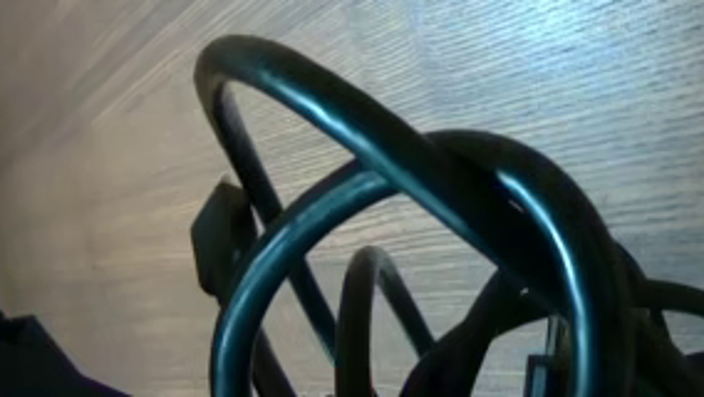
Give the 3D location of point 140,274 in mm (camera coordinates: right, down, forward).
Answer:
(-135, 48, 556)

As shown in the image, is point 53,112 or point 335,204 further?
point 53,112

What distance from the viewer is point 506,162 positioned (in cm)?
8.1

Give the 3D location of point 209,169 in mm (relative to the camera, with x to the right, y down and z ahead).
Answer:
(-74, -16, 447)

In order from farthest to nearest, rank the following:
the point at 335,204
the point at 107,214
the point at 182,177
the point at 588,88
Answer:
the point at 107,214, the point at 182,177, the point at 588,88, the point at 335,204

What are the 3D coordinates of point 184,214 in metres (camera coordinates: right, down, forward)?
(-0.093, 0.008, 0.482)

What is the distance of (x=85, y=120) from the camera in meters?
0.581

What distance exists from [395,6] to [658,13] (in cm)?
11.2

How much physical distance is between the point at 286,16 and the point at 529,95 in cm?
14.2

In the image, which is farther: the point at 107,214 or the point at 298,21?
the point at 107,214

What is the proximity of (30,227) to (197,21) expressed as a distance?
1.266ft

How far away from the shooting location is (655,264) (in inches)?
8.97

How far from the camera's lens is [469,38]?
27.0cm

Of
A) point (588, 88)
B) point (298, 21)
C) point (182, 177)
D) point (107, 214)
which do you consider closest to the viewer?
point (588, 88)

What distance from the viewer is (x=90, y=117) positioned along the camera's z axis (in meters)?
0.576

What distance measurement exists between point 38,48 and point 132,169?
16.6 centimetres

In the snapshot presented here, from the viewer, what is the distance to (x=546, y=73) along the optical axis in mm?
246

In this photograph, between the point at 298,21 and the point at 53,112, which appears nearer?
the point at 298,21

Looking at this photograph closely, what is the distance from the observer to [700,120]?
20.6 cm

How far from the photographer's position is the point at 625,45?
0.220m

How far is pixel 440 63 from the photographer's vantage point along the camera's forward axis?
0.284 metres

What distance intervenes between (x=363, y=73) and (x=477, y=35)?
66mm

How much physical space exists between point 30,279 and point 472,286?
0.577 meters
